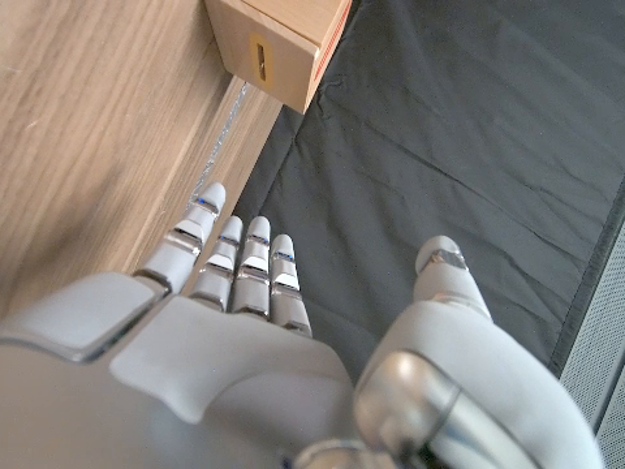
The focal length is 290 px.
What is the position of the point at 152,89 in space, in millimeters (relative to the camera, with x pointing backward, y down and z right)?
(-185, -89, -106)

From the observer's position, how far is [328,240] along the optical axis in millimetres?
630

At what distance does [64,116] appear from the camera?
0.426 ft

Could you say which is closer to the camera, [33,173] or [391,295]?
[33,173]

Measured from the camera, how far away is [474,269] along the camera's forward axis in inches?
26.61

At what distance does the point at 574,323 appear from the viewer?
2.316 feet

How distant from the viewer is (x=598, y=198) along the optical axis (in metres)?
0.738

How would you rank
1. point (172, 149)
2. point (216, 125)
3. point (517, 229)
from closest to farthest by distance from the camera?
point (172, 149), point (216, 125), point (517, 229)

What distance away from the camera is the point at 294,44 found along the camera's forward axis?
0.198 meters

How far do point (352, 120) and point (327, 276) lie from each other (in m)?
0.323

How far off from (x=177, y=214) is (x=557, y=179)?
0.823m

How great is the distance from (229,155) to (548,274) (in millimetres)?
733

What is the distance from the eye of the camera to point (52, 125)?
12.5 cm

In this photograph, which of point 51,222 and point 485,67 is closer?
point 51,222

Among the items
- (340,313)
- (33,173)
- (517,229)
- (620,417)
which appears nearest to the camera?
(33,173)

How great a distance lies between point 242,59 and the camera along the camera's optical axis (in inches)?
9.60

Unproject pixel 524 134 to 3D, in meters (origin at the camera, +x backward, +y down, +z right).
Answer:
(-0.721, -0.208, 0.477)

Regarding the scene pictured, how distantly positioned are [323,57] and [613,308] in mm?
1591

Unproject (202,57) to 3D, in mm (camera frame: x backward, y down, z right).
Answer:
(-230, -131, -90)

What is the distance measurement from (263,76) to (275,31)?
64 mm

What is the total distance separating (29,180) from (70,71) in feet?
0.168

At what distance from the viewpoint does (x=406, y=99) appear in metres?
0.682

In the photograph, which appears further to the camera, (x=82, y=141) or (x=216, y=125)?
(x=216, y=125)
